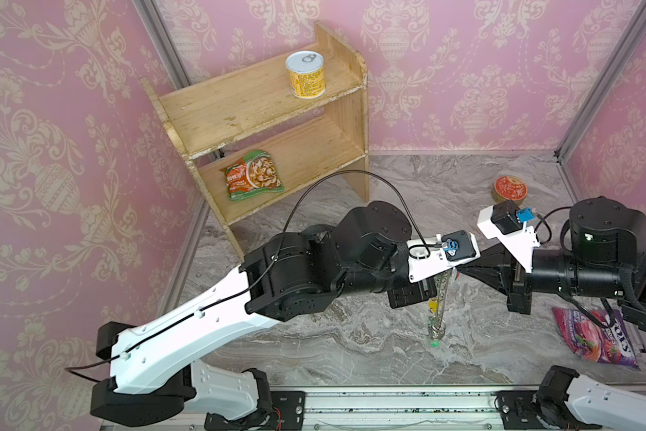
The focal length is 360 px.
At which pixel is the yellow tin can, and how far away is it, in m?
(306, 68), 0.707 m
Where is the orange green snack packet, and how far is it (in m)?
(256, 173), 0.872 m
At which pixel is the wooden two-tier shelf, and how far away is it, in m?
(215, 123), 0.693 m
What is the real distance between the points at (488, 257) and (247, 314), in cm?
31.7
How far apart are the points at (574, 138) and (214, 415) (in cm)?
125.3
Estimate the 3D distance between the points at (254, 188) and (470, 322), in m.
0.607
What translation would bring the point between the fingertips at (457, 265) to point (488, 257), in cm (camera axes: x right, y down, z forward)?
3.2, -2.1, -4.3
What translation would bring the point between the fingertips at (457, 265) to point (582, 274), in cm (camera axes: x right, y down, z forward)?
12.4, -1.2, -10.5
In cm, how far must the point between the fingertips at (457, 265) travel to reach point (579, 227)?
19.0
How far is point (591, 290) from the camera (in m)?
0.432
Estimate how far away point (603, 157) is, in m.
1.073
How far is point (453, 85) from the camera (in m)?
1.068
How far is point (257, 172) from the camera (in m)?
0.874
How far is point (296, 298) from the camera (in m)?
0.355
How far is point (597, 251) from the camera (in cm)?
39.6
